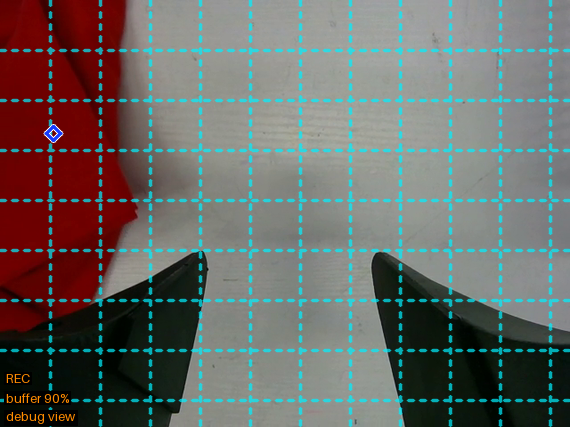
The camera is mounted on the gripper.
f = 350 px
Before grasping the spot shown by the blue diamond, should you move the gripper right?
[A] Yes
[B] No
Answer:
B
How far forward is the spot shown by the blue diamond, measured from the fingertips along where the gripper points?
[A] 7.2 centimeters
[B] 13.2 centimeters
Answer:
A
